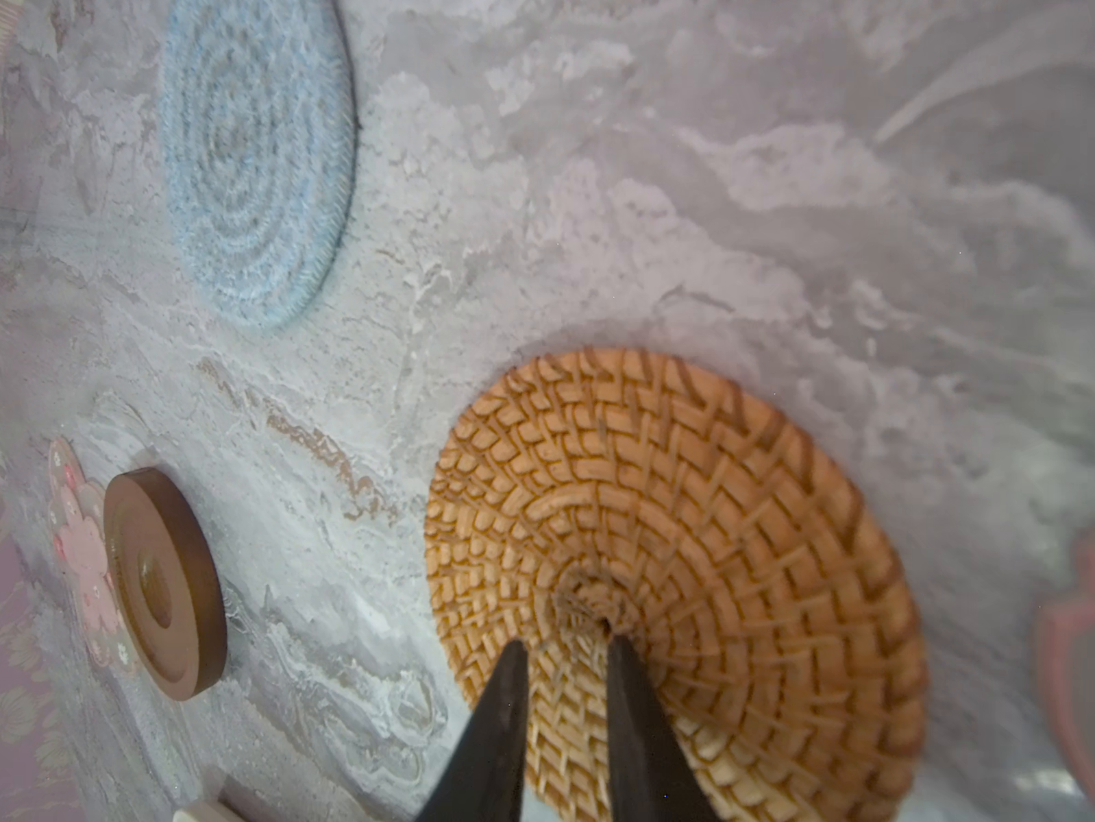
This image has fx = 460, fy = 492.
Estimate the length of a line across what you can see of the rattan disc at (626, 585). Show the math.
Real size ≈ 10.4 cm
Opposite edges: (429, 585), (907, 585)
Size in pixels = 907 - 429 = 478 px
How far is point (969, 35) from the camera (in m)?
0.06
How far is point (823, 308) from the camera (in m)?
0.07
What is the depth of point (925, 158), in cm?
6.4
